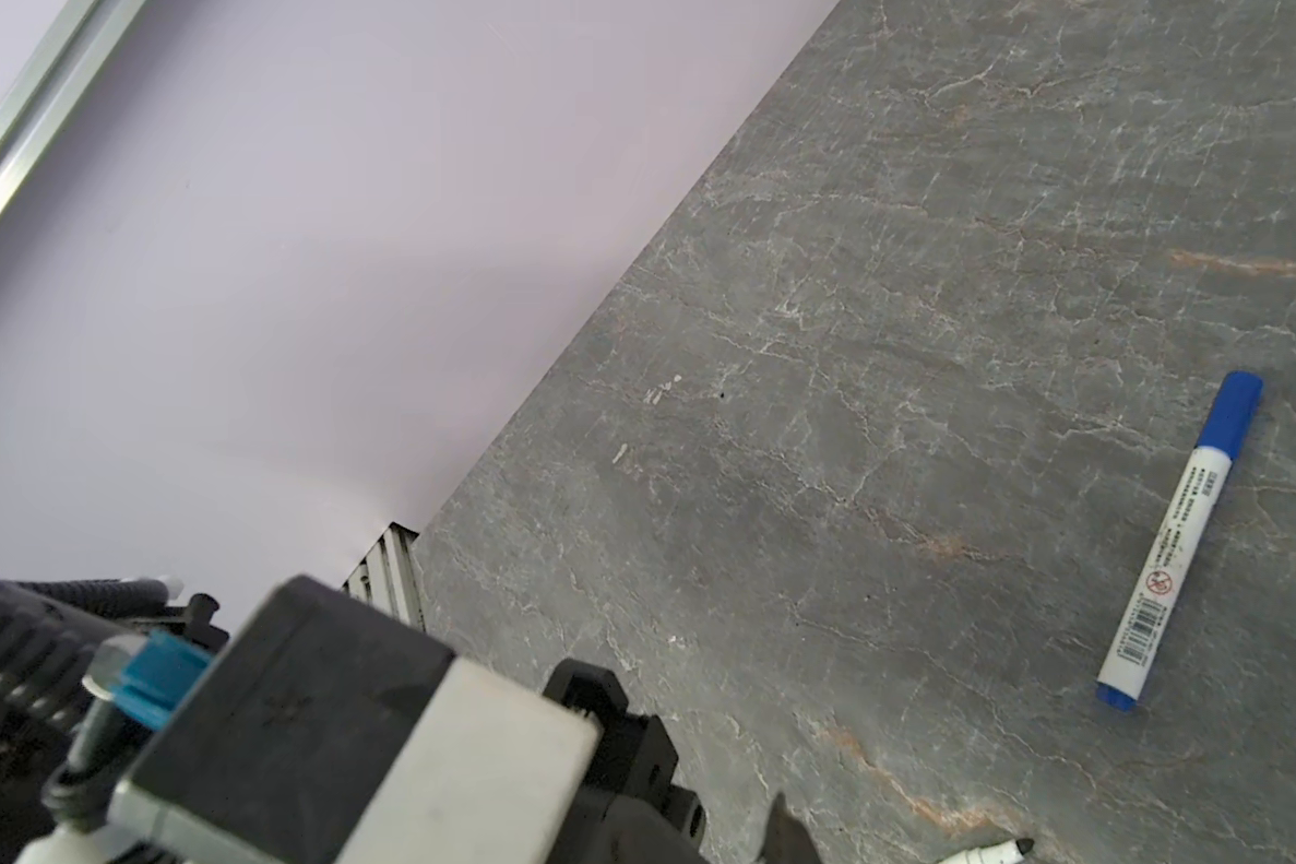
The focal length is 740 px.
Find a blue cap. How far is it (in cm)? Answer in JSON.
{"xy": [1237, 401], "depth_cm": 29.6}
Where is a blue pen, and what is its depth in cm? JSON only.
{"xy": [1120, 678], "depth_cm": 27.8}
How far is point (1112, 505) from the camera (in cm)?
32.0
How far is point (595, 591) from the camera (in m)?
0.508
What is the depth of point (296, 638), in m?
0.090
